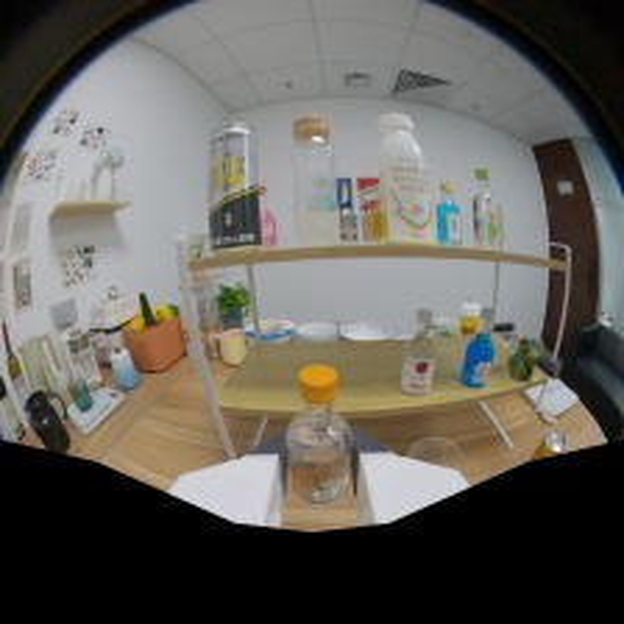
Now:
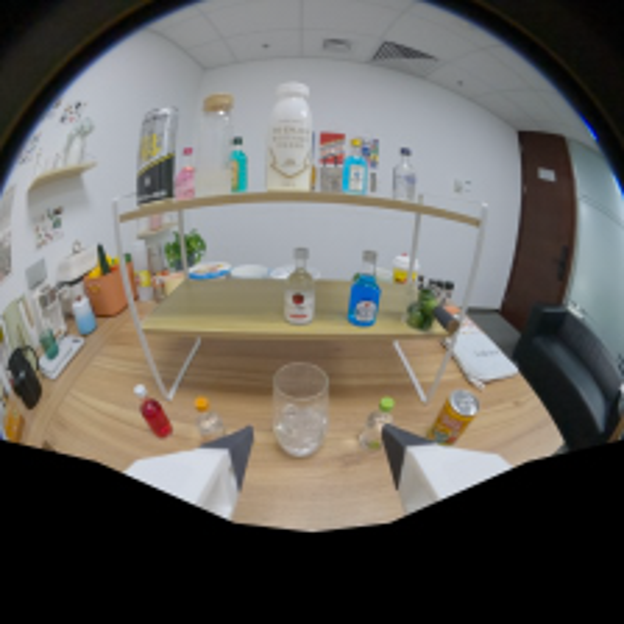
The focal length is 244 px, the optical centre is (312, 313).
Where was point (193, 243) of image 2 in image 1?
[240, 297]
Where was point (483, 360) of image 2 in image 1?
[552, 396]
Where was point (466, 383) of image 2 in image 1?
[541, 421]
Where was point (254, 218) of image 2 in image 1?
[299, 271]
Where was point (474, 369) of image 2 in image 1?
[546, 406]
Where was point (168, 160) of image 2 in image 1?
[252, 195]
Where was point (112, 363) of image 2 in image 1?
[163, 428]
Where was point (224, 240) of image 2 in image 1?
[268, 294]
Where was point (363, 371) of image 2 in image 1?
[454, 430]
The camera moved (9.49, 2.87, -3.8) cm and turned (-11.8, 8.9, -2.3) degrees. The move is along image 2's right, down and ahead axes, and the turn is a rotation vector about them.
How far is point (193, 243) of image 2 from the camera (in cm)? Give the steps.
Same point in image 1: (240, 297)
Lens distortion: too large to triangulate
Depth by eye: about 134.5 cm
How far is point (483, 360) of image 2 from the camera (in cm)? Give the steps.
Same point in image 1: (552, 396)
Lens distortion: too large to triangulate
Depth by eye: about 47.0 cm
